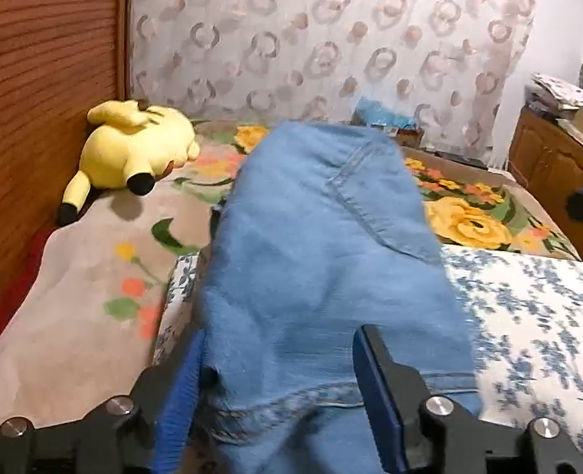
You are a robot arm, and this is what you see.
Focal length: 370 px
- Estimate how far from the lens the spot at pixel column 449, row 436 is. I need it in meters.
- Roughly 0.064 m
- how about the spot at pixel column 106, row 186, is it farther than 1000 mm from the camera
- No
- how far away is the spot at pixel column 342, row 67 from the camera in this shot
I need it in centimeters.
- Roughly 173.7 cm
